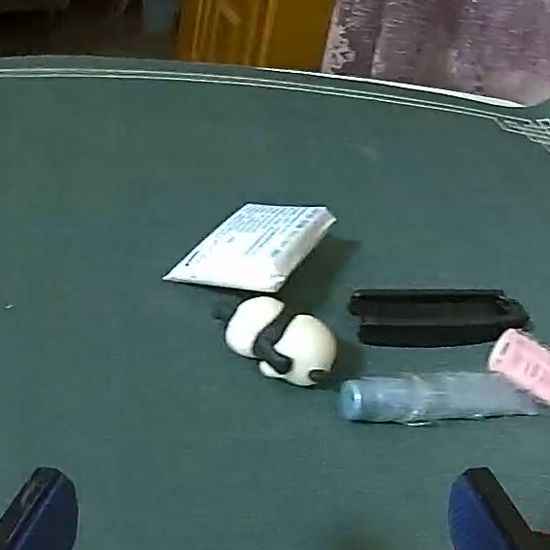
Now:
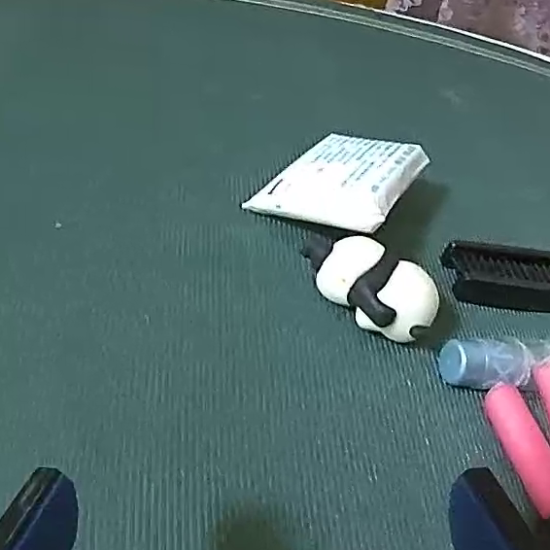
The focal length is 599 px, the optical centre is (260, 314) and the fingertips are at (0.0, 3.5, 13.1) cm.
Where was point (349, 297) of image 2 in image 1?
[253, 350]
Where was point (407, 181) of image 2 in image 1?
[312, 241]
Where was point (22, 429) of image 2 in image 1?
out of view
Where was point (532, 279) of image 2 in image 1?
[435, 317]
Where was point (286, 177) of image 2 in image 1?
[201, 248]
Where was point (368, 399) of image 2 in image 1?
[280, 438]
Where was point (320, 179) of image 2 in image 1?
[229, 248]
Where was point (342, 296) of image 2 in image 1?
[247, 350]
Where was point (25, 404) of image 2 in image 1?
out of view
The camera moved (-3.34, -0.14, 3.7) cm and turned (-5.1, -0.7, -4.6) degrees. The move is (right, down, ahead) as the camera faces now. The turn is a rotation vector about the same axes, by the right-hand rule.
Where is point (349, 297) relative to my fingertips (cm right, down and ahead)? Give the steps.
Match in image 1: (253, 350)
Lens distortion: small
With the camera's turn undone = (253, 350) rotated by (5.1, 0.7, 4.6) degrees = (260, 296)
Parallax in x = 260 - 349 = -89 px
Pixels from centre = 260 - 260 = 0 px
Depth = (focal length * move right - pixels from centre * move ahead) / parallax = (599 * (-3.34) - 0 * 3.7) / (-89) = (-2000.66 - 0) / (-89) = -2000.66 / (-89) = 22.5 cm
Right of the camera = (x - centre x) * depth / focal length = (349 - 260) * 22.5 / 599 = 3.3 cm
Down from the camera = (y - centre y) * depth / focal length = (297 - 314) * 22.5 / 599 = -0.6 cm
From the fingertips = (right, down, depth) - fingertips = (3.3, -0.6, 22.5) - (0.0, 3.5, 13.1) = (3.3, -4.1, 9.4) cm
Between the fingers? no
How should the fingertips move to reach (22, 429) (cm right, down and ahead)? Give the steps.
Match in image 1: out of view, so can't triangulate
Depth by eye ~ 17.2 cm
Right of the camera ~ -7.3 cm
Down from the camera ~ 3.5 cm
From the fingertips = (right, down, depth) - fingertips = (-7.3, 3.5, 17.2) - (0.0, 3.5, 13.1) = (-7.3, 0.0, 4.1) cm
Between the fingers? no
